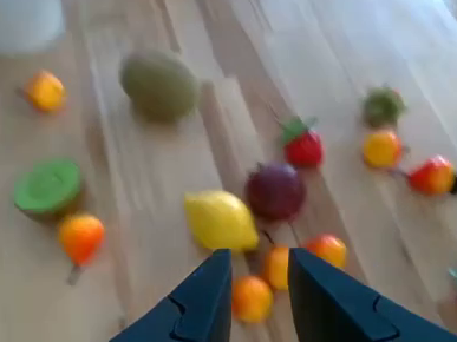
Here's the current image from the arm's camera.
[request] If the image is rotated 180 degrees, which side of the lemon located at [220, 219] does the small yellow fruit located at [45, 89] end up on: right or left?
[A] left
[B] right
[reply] B
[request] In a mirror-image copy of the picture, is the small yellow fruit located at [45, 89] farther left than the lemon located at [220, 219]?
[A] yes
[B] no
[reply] B
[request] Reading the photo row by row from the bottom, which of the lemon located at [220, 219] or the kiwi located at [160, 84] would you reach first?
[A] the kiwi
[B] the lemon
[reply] B
